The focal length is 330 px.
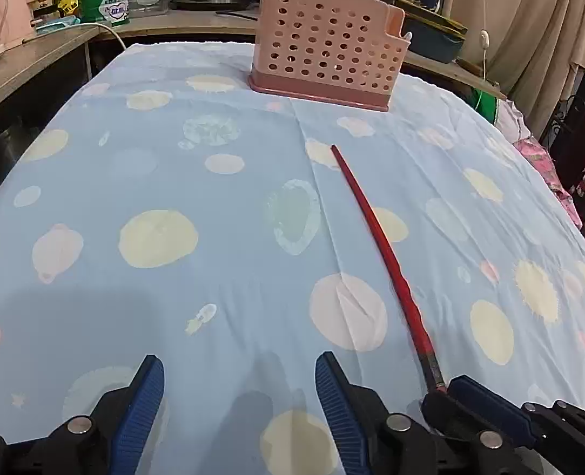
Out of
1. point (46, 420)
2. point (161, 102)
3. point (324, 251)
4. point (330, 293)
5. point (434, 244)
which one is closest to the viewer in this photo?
point (46, 420)

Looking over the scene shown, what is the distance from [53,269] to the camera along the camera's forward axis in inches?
5.91

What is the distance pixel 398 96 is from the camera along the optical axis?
47.3 centimetres

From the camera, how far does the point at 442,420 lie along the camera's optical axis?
0.125 m

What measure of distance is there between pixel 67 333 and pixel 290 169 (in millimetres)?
191

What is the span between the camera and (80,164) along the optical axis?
21.7cm

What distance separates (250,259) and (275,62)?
0.873 feet

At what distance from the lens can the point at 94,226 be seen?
0.582 feet

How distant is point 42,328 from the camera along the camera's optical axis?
0.413 ft

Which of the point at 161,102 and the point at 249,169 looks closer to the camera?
the point at 249,169

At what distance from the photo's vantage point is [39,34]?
1.546 feet

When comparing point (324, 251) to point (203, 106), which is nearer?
point (324, 251)

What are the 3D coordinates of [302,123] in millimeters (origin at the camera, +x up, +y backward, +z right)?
(111, -312, 12)

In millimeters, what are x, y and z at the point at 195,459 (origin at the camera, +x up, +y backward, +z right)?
(-88, -106, -36)

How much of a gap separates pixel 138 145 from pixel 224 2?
82.7cm

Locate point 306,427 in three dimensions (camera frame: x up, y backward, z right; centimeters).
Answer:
(-8.1, -12.6, 0.8)

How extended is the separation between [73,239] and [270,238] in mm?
121

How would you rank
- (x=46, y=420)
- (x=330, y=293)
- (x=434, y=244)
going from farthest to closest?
(x=434, y=244)
(x=330, y=293)
(x=46, y=420)

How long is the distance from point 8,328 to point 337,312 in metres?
0.177

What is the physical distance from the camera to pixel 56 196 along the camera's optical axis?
19.0cm

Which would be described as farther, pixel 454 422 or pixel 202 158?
pixel 202 158

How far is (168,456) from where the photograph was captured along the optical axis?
0.342 feet

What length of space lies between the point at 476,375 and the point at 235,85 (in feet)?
1.205
